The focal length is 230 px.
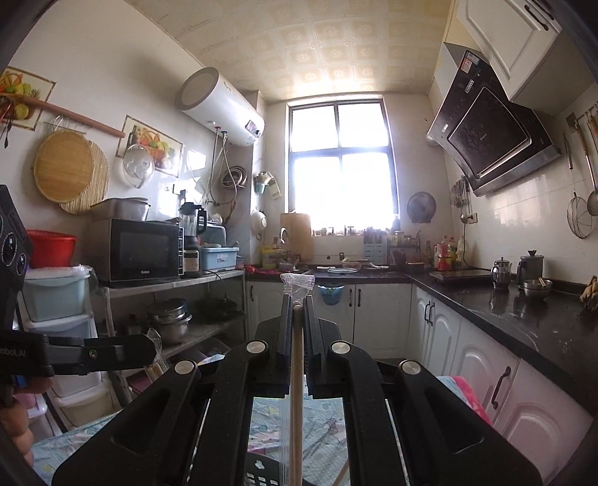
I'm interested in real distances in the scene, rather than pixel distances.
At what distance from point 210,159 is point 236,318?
1.37 metres

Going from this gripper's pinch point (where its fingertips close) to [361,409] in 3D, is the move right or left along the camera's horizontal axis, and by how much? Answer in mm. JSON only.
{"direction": "right", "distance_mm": 17}

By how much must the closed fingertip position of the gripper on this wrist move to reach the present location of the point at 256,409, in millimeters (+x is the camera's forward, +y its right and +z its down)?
(293, -93, 338)

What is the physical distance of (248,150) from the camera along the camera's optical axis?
205.9cm

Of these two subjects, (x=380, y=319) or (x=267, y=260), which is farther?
(x=267, y=260)

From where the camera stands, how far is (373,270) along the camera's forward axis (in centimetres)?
177.6

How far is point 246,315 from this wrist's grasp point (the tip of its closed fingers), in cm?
172.8

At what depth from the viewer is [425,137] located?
75.16 inches

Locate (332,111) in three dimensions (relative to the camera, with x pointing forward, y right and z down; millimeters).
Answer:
(2328, 415, -1561)

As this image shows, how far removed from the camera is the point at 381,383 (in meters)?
0.06

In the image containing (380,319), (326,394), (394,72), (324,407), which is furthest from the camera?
(394,72)

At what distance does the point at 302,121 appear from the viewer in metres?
2.42

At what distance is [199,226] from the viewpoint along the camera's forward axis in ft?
4.24

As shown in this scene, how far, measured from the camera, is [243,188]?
2.05m

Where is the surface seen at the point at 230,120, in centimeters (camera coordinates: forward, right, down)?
(159.4, -53.3, -100.8)

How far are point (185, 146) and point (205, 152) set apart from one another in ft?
0.86

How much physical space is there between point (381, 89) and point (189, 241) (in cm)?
246.5

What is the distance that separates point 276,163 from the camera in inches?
91.54

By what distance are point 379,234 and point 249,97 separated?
6.602 ft

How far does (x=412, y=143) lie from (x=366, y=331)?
183.5 cm

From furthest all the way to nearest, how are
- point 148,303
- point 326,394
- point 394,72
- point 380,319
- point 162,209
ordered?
1. point 394,72
2. point 380,319
3. point 162,209
4. point 148,303
5. point 326,394

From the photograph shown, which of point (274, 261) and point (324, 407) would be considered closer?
point (324, 407)

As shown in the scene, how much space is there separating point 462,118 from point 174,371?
57.56 inches

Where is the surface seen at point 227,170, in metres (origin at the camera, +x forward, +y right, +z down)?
(1.924, -0.623, -0.681)

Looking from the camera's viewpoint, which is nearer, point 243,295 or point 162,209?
point 162,209

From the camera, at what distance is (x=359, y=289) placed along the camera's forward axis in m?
1.54

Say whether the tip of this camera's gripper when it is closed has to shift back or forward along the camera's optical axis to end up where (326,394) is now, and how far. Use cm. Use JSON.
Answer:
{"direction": "back", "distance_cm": 6.3}
